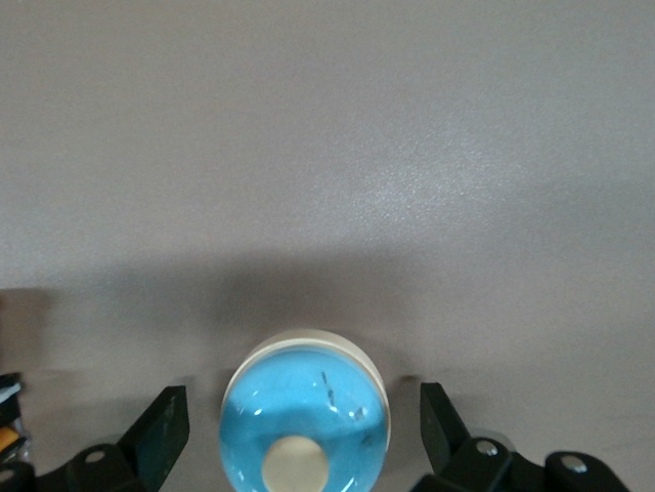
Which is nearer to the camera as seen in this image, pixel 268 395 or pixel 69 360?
pixel 268 395

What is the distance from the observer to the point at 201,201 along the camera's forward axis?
154mm

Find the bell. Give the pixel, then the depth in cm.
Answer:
(305,420), 12.1 cm

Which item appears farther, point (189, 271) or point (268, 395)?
point (189, 271)

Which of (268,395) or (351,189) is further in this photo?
(351,189)

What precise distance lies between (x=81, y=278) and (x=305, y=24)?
0.132 metres

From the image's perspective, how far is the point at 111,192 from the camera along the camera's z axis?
0.154 meters

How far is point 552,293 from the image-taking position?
153 millimetres

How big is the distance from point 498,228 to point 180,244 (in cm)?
12.4

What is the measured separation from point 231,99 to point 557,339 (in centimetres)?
15.7

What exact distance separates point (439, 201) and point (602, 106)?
0.071m

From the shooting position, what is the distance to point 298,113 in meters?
0.151

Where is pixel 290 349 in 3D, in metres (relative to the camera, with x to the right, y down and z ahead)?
(-0.014, 0.036, 0.139)

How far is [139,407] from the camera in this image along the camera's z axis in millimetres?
159

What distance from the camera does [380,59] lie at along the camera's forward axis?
0.150 meters

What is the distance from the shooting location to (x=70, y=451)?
0.526 feet

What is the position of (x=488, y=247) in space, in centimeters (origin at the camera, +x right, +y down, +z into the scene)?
(6.1, 0.0, 15.2)

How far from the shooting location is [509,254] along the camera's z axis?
152 mm
